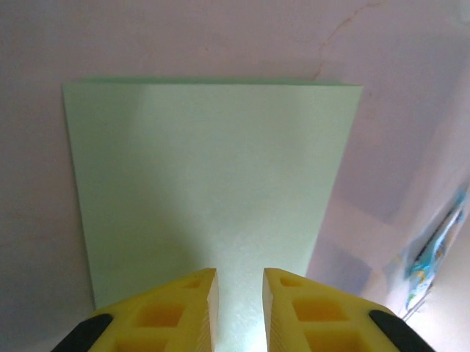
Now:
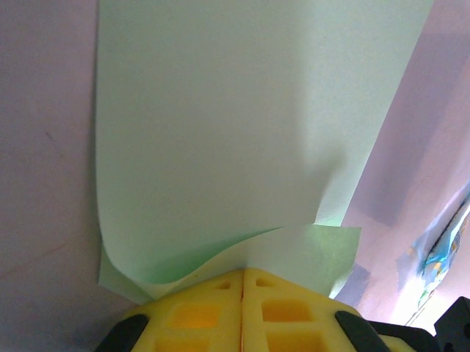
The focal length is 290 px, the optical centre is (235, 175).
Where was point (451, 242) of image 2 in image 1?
[435, 250]
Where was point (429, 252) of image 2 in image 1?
[415, 260]
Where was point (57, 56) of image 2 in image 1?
[83, 257]
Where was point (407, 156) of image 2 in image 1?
[366, 206]
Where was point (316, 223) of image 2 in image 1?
hidden
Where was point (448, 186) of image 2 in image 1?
[424, 207]
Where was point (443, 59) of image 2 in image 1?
[388, 133]
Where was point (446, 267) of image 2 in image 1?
[431, 274]
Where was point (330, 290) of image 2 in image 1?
hidden
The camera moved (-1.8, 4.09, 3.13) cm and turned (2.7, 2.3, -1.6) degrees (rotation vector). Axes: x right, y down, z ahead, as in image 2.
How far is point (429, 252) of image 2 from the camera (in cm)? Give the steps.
Same point in image 1: (415, 260)
Lens distortion: small
With the camera's turn undone = (415, 260) rotated by (-2.7, -2.3, 1.6) degrees = (399, 278)
Disparity in x = 399 - 429 = -30 px
Pixels from centre = 399 - 235 = 164 px
Depth = (focal length * move right - pixels from centre * move ahead) / disparity = (290 * (-1.8) - 164 * 3.13) / (-30) = (-522 - 513.32) / (-30) = -1035.32 / (-30) = 34.5 cm
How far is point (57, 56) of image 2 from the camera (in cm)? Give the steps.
Same point in image 1: (83, 257)
Lens distortion: small
With the camera's turn undone = (83, 257) rotated by (-2.7, -2.3, 1.6) degrees = (63, 269)
Disparity in y = 269 - 56 = 213 px
Pixels from centre = 269 - 175 = 94 px
Depth = (focal length * move down - pixels from centre * move ahead) / disparity = (290 * 4.09 - 94 * 3.13) / 213 = (1186.1 - 294.22) / 213 = 891.88 / 213 = 4.2 cm
